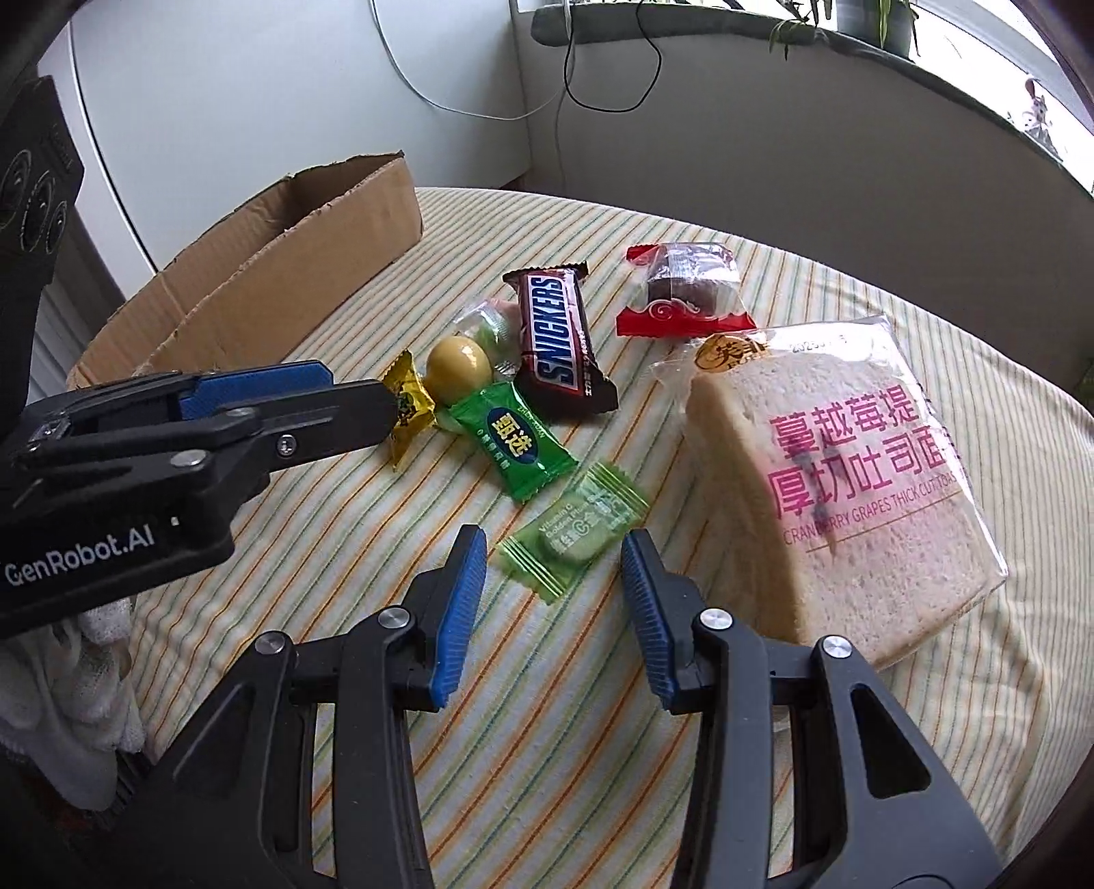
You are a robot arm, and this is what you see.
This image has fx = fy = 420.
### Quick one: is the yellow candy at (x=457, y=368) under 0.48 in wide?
nope

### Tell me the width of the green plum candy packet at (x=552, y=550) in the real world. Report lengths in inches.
0.8 in

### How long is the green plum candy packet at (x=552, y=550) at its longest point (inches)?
1.8 in

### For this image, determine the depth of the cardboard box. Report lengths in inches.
6.0 in

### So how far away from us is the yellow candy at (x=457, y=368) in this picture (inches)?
6.2 in

